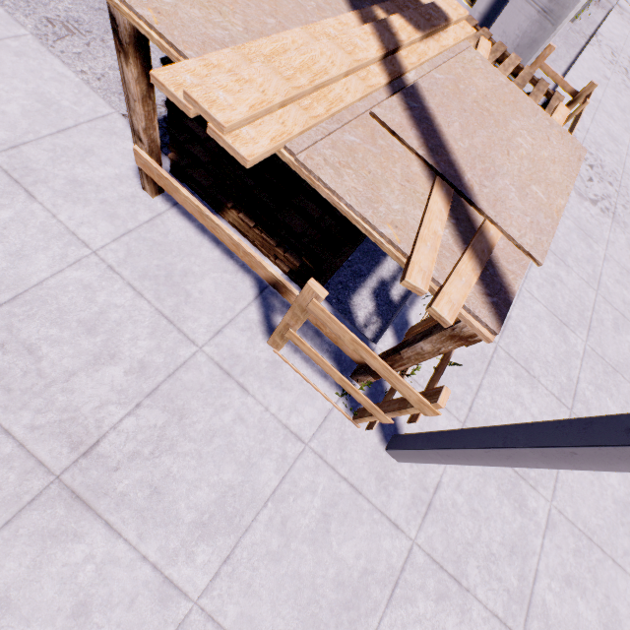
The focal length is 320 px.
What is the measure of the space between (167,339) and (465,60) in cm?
365

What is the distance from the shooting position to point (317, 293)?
6.34 feet

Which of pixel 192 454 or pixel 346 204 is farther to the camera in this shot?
pixel 192 454

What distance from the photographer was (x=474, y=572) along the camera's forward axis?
280 centimetres

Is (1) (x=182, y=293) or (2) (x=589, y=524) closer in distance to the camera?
(1) (x=182, y=293)

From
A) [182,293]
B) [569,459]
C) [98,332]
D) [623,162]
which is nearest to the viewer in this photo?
[569,459]

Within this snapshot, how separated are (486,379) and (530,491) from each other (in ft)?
3.92

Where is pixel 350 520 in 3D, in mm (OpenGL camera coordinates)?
(299, -1709, -2623)

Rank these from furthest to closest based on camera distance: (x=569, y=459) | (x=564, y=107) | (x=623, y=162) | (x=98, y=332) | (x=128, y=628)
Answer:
(x=623, y=162)
(x=564, y=107)
(x=98, y=332)
(x=128, y=628)
(x=569, y=459)

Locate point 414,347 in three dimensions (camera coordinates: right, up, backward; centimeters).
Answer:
(71, -23, -223)

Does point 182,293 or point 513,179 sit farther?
point 182,293

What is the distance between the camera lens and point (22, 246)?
2.57 metres

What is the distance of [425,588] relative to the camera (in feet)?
8.59

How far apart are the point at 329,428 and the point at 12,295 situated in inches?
109

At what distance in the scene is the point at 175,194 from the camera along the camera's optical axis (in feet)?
8.99

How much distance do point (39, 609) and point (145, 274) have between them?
2321 mm

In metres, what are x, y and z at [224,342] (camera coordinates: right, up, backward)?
(-0.81, -0.24, -2.83)

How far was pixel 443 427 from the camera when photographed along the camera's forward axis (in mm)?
3262

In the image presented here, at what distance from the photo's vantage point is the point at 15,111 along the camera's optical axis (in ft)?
9.83

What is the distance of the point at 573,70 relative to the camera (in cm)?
952

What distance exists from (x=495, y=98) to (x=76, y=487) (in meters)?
4.48

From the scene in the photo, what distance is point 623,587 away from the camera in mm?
3262

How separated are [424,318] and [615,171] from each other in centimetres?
789
